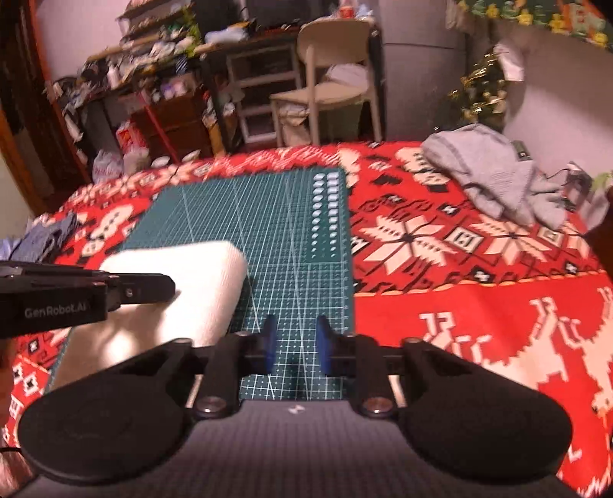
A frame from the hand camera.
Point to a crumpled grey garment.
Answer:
(494, 172)
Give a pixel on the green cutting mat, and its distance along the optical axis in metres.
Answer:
(268, 230), 0.312 m
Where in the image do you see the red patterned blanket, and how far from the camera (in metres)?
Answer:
(460, 268), 0.227 m
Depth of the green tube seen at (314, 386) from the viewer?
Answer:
I don't see a green tube.
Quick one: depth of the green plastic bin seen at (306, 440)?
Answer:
I don't see any green plastic bin in this image.
